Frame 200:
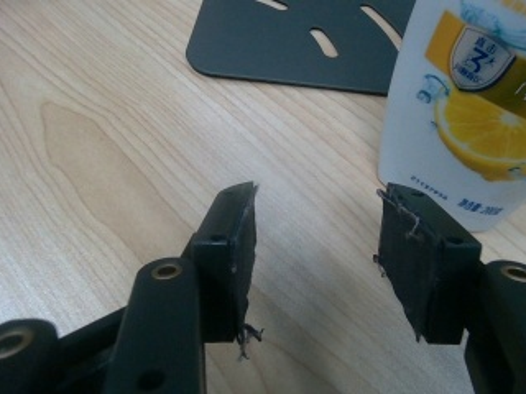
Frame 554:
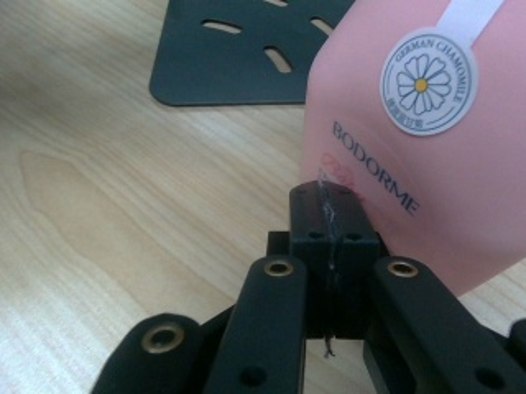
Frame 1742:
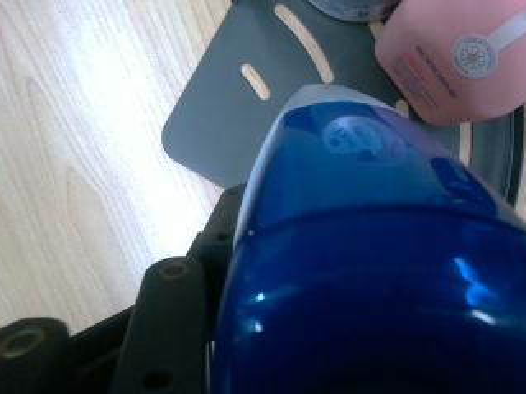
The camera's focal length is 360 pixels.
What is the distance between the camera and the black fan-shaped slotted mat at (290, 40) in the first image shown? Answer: It's roughly 18.2cm from the lens.
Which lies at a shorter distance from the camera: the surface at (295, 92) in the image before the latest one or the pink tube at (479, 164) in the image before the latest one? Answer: It looks like the pink tube at (479, 164) in the image before the latest one is nearer.
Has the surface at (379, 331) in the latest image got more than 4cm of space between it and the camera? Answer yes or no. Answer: Yes.
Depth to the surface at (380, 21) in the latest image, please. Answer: The depth is 21.3cm.
